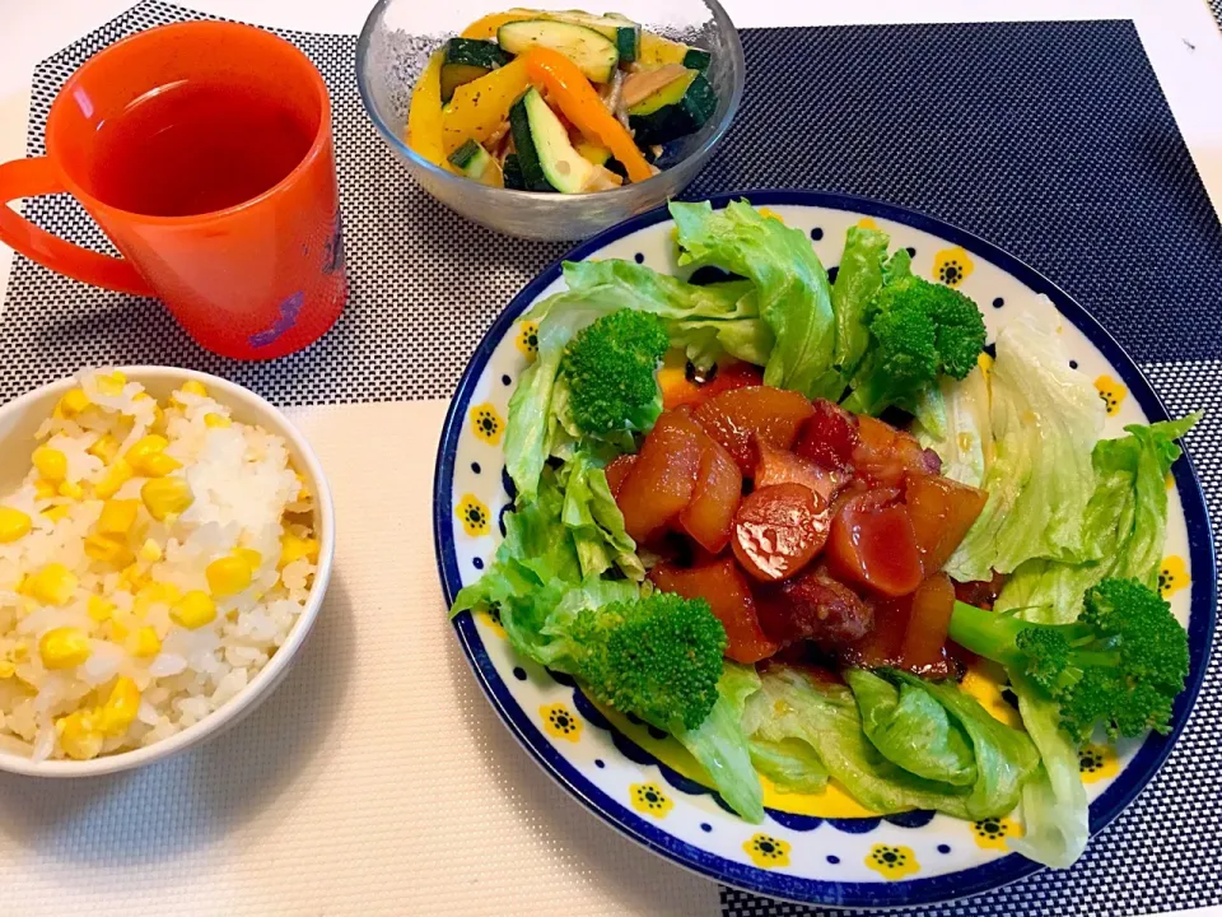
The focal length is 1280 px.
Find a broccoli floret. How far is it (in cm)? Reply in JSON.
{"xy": [1094, 656], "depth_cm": 35.1}
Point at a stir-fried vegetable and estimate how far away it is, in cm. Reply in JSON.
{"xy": [574, 88], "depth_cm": 44.5}
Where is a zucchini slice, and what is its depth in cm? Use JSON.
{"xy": [565, 43], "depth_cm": 46.0}
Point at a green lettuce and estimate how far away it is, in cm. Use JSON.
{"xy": [850, 748], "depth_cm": 35.9}
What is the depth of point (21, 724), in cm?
32.8
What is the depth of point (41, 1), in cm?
52.8
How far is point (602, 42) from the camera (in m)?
0.461
